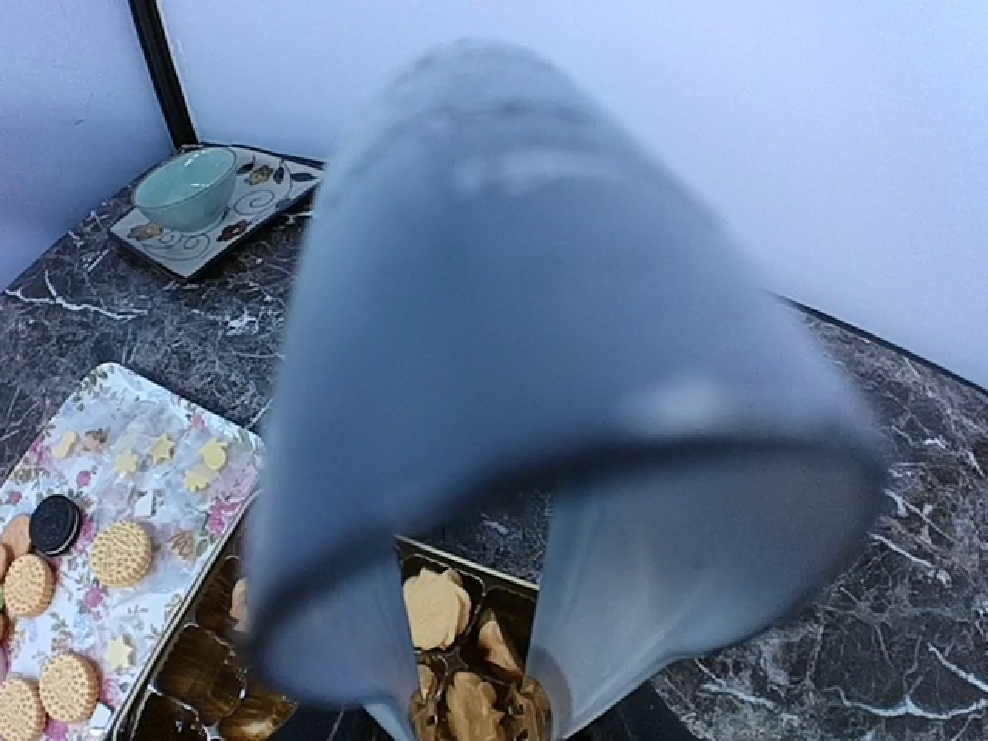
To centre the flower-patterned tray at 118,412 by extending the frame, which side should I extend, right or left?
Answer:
Left.
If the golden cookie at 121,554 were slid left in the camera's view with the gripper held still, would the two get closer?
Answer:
No.
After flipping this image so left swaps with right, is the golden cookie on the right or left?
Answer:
Right.
